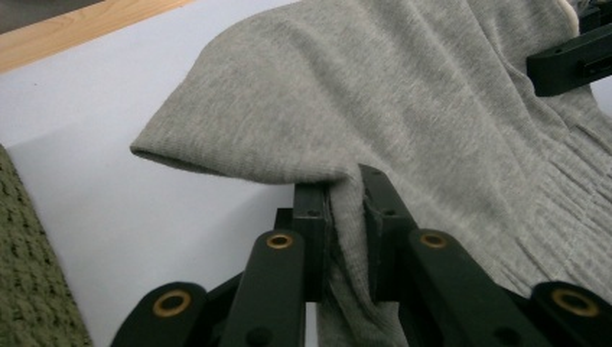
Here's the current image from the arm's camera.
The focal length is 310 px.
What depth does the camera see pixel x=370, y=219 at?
8.3 cm
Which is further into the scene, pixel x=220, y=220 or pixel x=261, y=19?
pixel x=220, y=220
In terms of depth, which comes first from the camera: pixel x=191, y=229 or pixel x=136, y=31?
pixel x=191, y=229
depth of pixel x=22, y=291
16.4 cm
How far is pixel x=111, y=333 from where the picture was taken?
19.5 cm
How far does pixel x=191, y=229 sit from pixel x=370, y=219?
18.2 cm
